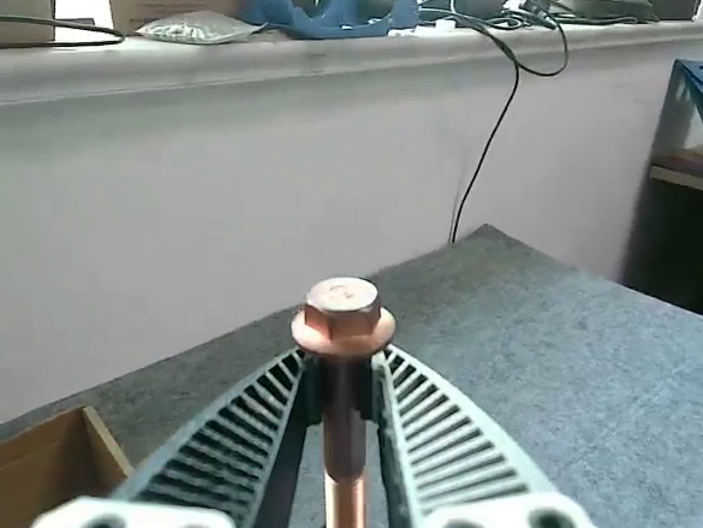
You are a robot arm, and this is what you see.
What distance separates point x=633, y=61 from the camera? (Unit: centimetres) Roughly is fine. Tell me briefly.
The camera sees point x=633, y=61 at a depth of 79 centimetres.
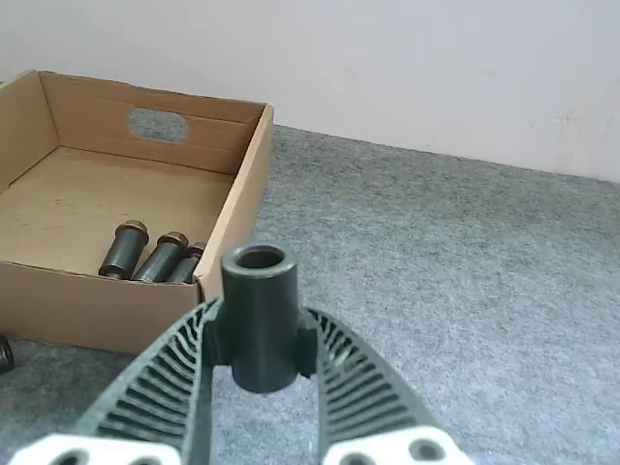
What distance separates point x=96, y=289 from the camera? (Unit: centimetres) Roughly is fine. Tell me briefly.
The camera sees point x=96, y=289 at a depth of 19 centimetres.
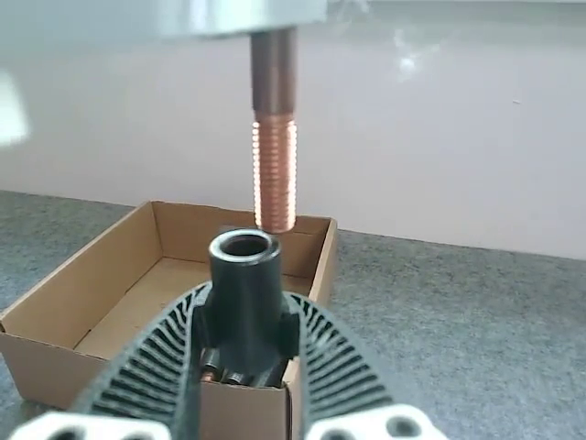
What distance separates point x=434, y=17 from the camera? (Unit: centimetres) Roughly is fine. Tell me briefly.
The camera sees point x=434, y=17 at a depth of 37 centimetres.
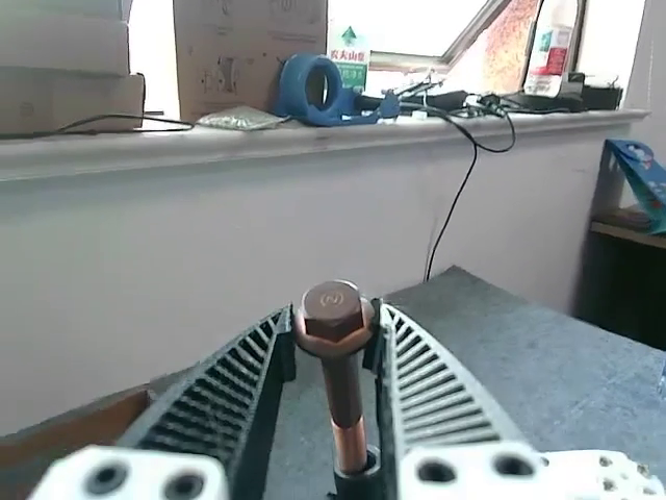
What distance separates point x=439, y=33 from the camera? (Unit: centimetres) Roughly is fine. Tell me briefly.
The camera sees point x=439, y=33 at a depth of 113 centimetres.
